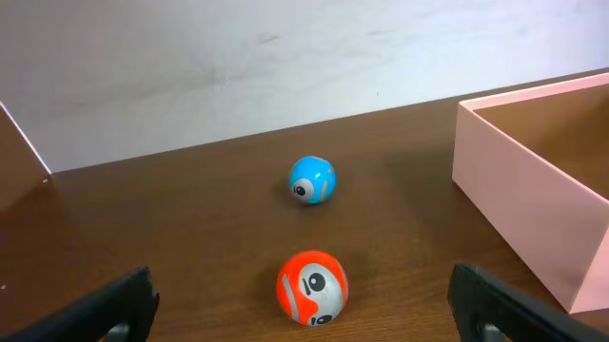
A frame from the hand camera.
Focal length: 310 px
If the gripper moves 39 cm in the direction it points, is it still short of the blue ball near x=311, y=174, or not?
[1] No
[2] Yes
Answer: 1
What advance is still needed to bring the fingertips level with the orange ball near x=311, y=278?
[1] 16.2 cm
[2] 10.0 cm
[3] 6.2 cm
[4] 3.8 cm
Answer: 2
How far apart sideways are the gripper tips and the orange ball near x=311, y=278, and in what direction, in centimeters?
Answer: right: 0.5 cm
How far laterally do the gripper fingers have to travel to be aligned with the blue ball near x=311, y=174, in centimeters?
Answer: right: 0.7 cm
